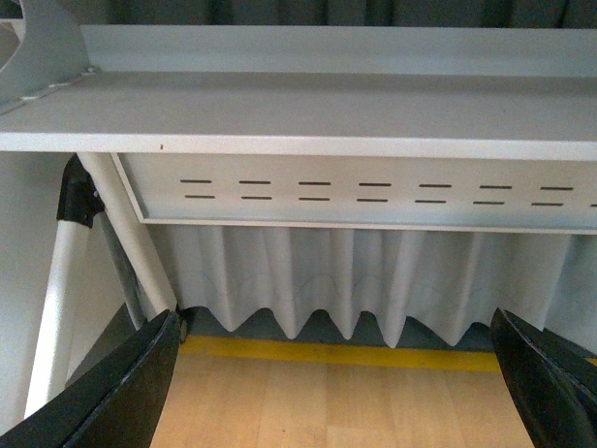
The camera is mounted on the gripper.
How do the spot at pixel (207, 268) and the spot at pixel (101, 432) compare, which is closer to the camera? The spot at pixel (101, 432).
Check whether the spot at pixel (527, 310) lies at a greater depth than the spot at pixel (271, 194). Yes.
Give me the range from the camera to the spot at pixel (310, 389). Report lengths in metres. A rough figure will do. Roughly 0.71 m.
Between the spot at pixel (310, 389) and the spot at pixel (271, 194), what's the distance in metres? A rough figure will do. Roughly 0.38 m.
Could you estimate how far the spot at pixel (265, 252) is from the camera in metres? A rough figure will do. Roughly 0.75 m.
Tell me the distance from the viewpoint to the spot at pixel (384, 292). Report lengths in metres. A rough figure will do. Roughly 0.75 m.
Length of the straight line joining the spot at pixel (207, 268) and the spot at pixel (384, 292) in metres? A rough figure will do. Roughly 0.35 m.
